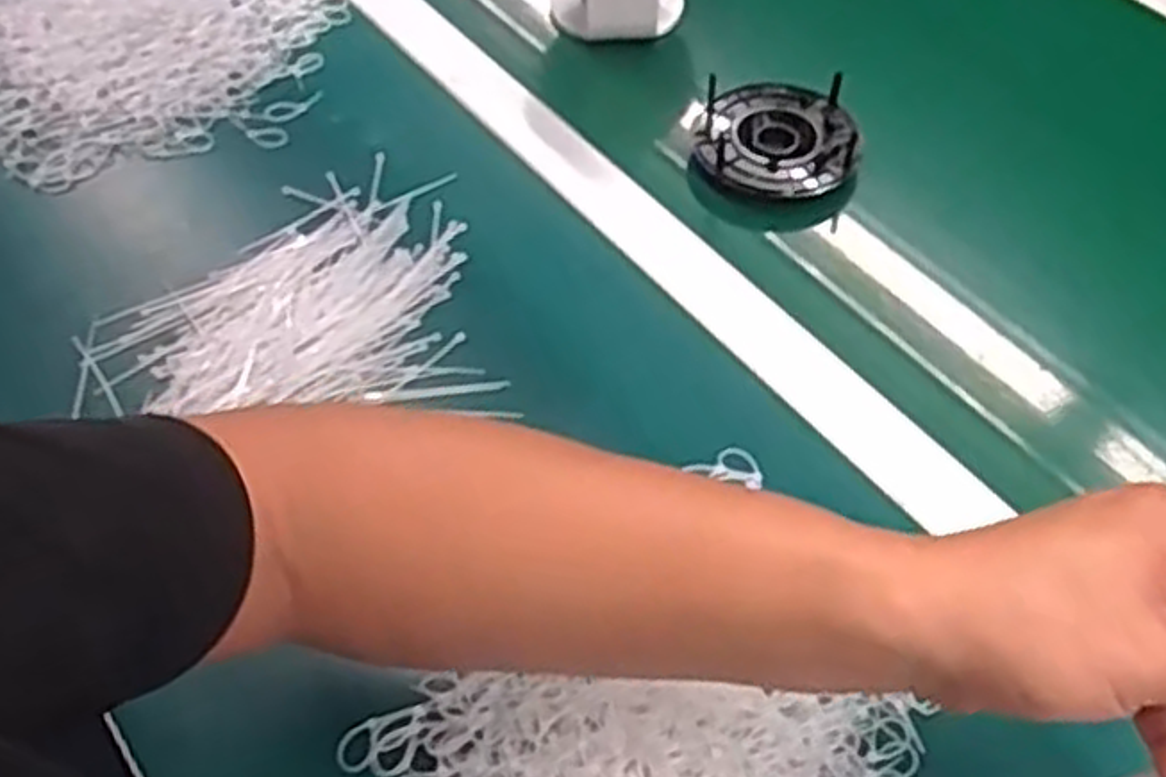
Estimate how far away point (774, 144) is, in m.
0.703
